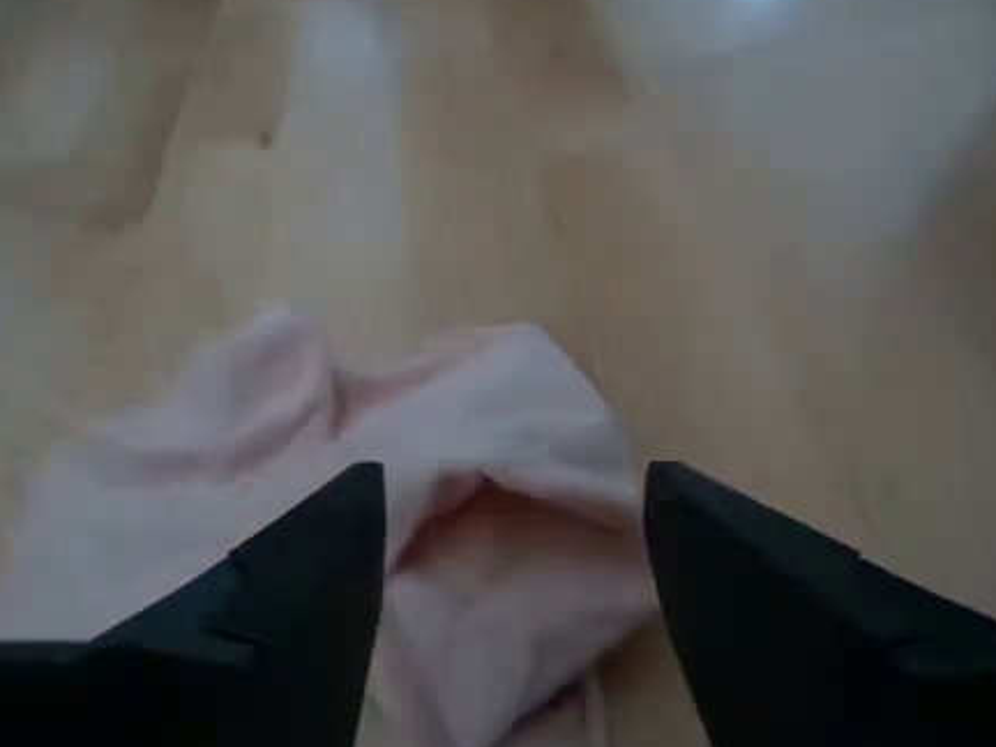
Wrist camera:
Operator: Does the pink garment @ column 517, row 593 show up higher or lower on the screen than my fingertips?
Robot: lower
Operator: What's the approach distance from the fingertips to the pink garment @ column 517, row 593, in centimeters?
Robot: 2.4 cm
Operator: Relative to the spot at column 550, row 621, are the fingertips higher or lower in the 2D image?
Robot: higher
